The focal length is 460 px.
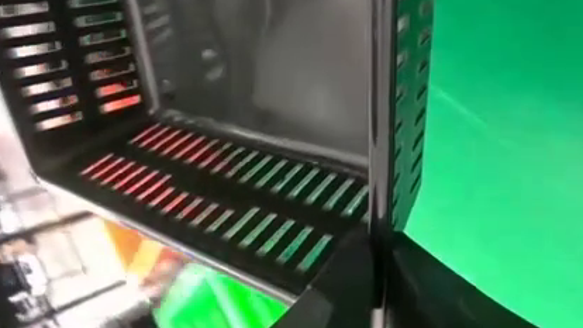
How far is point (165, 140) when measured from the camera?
0.213 m

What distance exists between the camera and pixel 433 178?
230 mm

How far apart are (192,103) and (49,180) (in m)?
0.067

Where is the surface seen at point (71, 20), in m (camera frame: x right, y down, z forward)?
(-0.092, -0.060, 0.203)

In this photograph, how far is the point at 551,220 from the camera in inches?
7.34

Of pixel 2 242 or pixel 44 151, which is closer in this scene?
pixel 44 151

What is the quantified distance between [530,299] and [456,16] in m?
0.137

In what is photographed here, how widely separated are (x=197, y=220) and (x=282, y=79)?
0.210 ft

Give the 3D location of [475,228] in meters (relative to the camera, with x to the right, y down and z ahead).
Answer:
(0.092, 0.032, 0.218)

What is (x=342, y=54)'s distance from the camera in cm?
16.5

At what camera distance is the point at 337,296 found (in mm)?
69

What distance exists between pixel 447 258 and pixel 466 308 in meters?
0.187

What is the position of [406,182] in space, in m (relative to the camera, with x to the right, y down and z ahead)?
(0.029, 0.005, 0.113)

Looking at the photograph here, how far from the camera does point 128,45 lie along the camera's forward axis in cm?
21.9

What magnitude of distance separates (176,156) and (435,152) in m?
0.124

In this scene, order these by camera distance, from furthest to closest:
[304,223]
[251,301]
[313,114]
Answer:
[251,301] > [313,114] > [304,223]

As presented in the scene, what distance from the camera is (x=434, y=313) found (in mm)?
65

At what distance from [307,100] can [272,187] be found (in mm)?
37

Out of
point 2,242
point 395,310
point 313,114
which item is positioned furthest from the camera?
point 2,242

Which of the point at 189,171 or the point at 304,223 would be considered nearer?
the point at 304,223

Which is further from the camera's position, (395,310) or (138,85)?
(138,85)

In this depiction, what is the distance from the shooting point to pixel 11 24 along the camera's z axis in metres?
0.190

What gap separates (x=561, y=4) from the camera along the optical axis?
161mm
